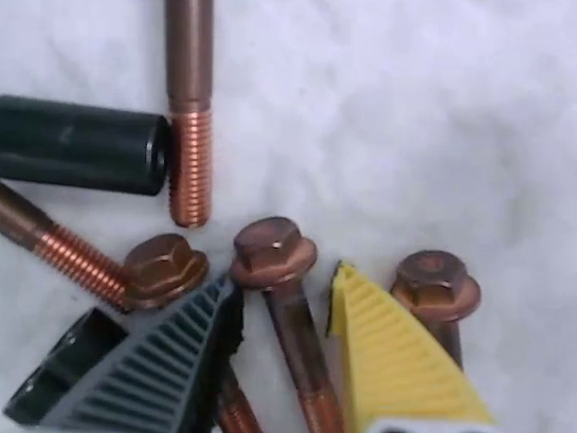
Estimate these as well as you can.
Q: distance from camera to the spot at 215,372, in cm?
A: 10.0 centimeters
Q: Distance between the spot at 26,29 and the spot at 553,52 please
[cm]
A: 11.6 centimeters
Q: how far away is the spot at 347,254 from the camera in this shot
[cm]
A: 12.2 centimeters
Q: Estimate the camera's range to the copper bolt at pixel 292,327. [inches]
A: 4.6 inches
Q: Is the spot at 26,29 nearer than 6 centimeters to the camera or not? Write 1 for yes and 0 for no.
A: 0
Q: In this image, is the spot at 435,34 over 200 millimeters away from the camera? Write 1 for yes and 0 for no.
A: 0
